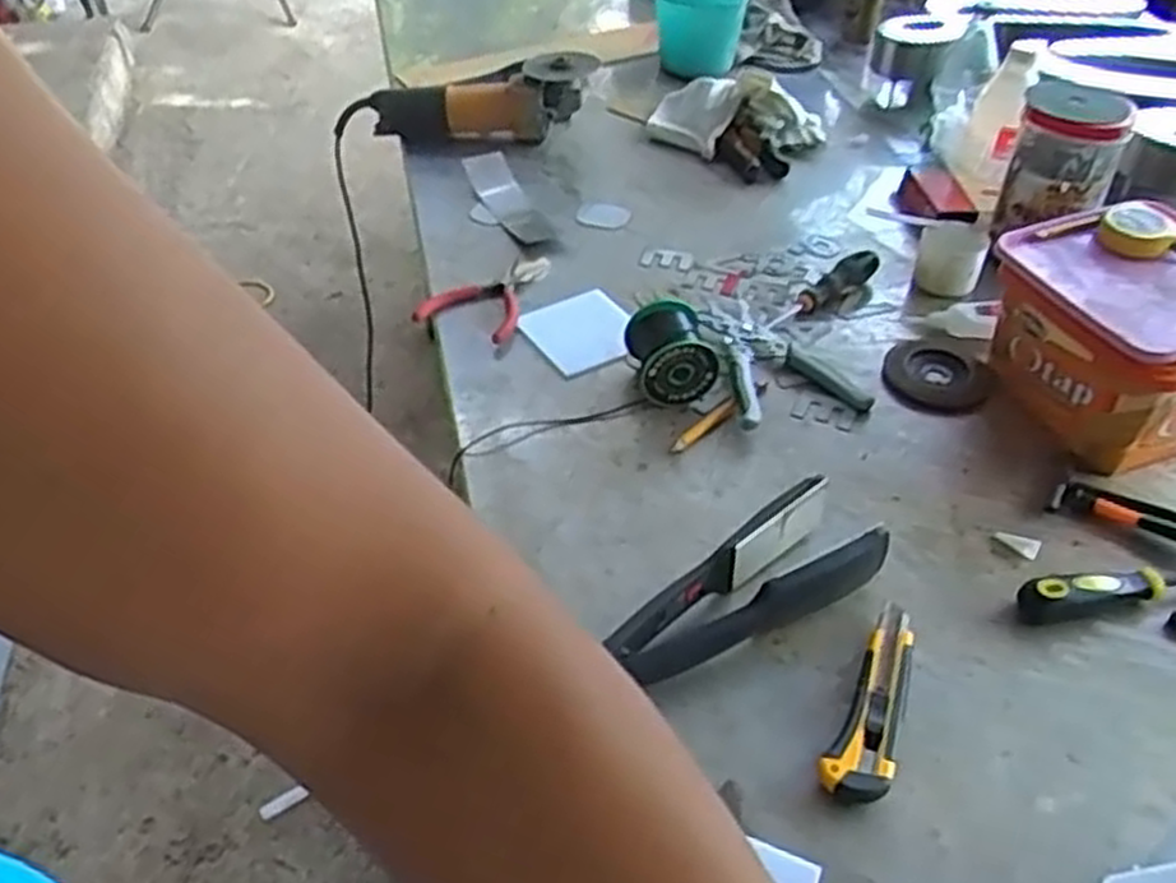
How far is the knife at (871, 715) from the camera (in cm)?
67.9
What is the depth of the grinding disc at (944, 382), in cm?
95.0
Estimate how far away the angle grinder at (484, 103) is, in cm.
129.0
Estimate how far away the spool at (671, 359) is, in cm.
92.6
